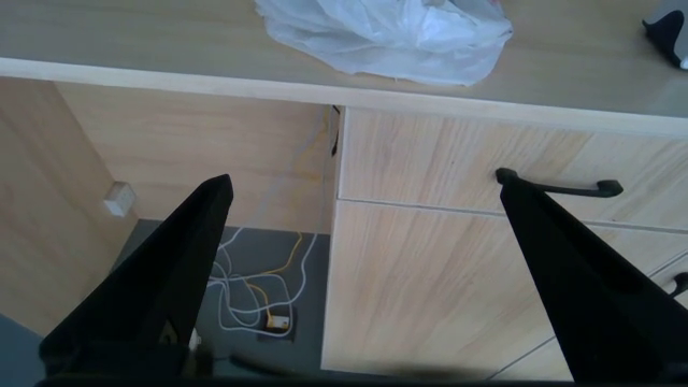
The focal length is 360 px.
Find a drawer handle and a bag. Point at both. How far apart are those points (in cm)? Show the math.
Drawer handle: pixel (610, 188), depth ~ 34.5 cm
Bag: pixel (431, 42), depth ~ 25.2 cm
Difference in the image plane ~ 22.1 cm
Depth difference = 34.5 - 25.2 = 9.3 cm
Distance = sqrt(difference in the image plane**2 + depth difference**2) = sqrt(22.1**2 + 9.3**2) = 24.0 cm
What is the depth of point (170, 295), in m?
0.083
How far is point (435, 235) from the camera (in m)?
0.432
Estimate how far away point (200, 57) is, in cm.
31.6
